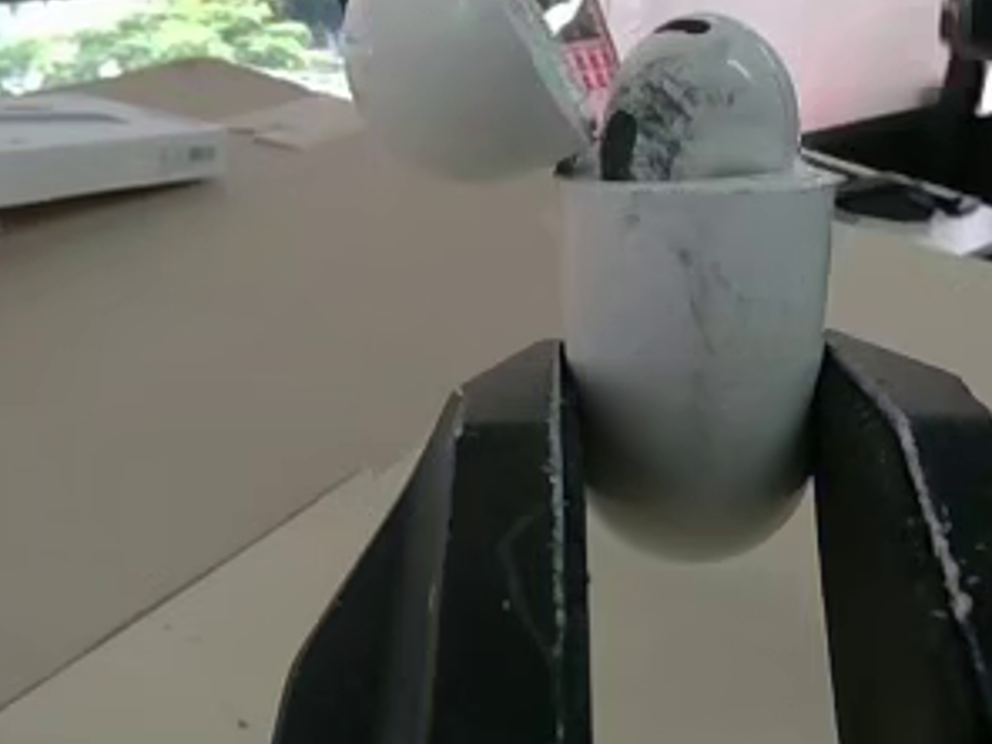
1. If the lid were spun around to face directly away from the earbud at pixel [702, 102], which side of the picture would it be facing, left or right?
Left
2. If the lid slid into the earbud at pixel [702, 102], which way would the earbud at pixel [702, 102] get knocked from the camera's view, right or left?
Right
